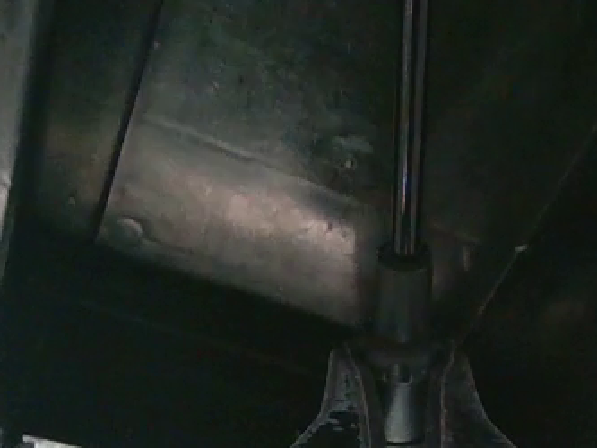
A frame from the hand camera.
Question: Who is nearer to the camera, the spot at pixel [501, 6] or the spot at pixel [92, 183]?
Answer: The spot at pixel [501, 6]

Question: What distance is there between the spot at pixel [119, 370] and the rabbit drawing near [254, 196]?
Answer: I don't see a rabbit drawing.

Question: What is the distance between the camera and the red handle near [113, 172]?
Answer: This photo doesn't show any red handle.

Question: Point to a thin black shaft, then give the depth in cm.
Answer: [416, 43], 11 cm

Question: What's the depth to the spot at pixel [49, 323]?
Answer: 19 cm

